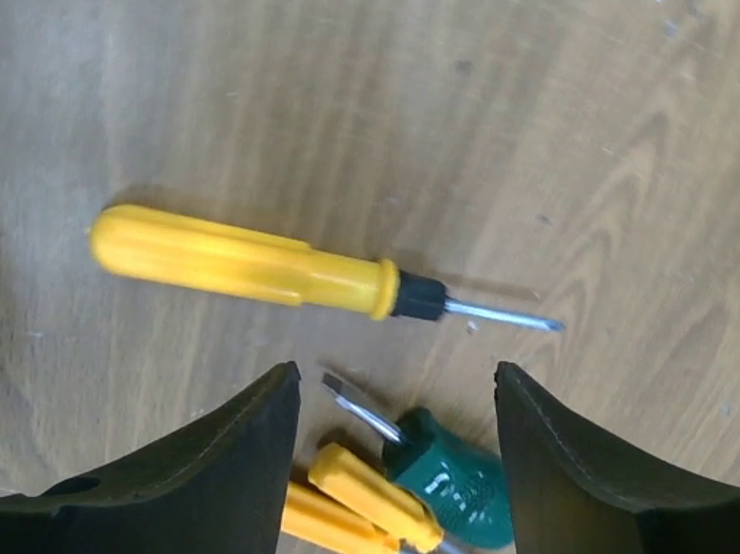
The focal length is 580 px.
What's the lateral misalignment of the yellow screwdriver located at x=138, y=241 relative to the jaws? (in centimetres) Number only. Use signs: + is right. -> -7
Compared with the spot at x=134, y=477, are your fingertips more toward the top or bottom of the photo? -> top
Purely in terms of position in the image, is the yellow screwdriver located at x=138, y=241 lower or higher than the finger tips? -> higher
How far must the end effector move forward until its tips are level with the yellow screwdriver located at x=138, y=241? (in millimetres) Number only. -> 25
